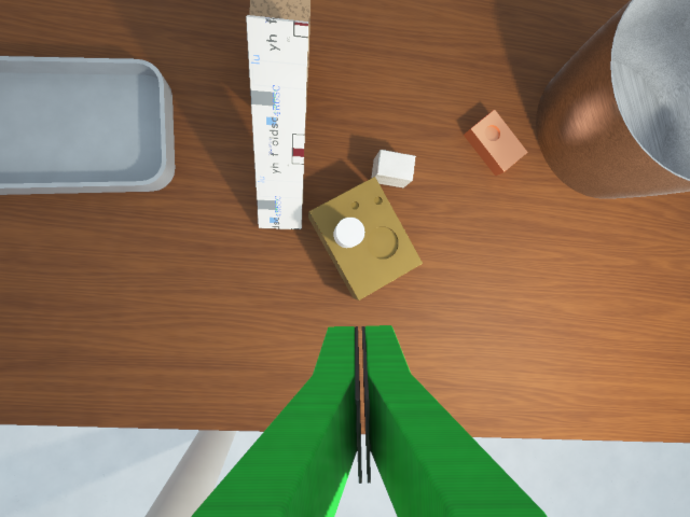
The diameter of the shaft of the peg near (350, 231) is 1.3 inches.
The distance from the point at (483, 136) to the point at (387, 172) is 6.3 inches.
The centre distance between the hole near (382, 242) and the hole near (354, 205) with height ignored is 2.3 inches.
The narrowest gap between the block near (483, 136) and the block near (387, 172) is 3.9 inches.
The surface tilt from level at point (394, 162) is 0 deg.
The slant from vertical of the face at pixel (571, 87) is 6 deg.
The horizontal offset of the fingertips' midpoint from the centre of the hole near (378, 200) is 5.8 inches.
